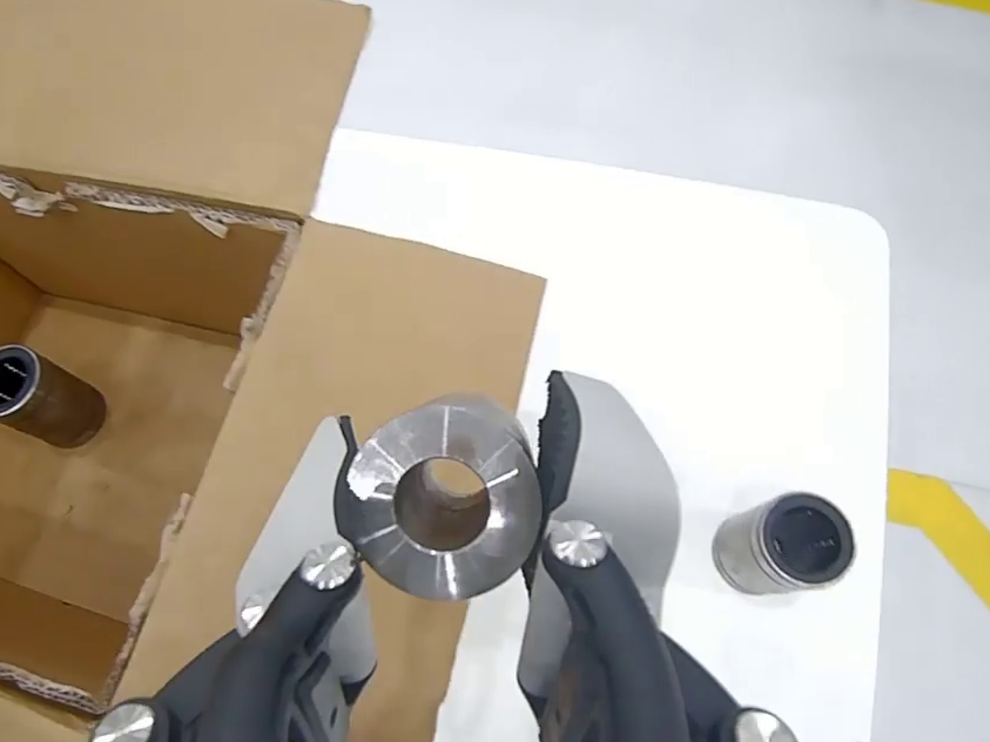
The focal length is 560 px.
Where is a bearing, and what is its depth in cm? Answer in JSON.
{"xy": [26, 396], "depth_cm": 34.3}
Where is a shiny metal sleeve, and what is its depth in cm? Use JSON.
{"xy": [451, 512], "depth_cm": 10.8}
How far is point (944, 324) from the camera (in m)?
1.06
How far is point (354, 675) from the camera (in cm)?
9.1
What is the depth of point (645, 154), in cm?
127.7
